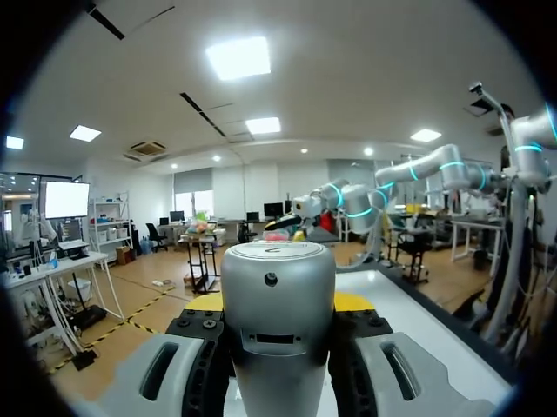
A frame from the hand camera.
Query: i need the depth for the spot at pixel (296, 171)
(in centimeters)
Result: approximately 491.4 cm
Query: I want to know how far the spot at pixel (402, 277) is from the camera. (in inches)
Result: approximately 78.8 in
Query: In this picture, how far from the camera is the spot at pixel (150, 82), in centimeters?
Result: approximately 128.1 cm
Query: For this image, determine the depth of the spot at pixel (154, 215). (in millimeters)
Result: approximately 4517 mm
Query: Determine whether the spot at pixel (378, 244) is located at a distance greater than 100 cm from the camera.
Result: yes
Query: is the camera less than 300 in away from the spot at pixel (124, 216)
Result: yes
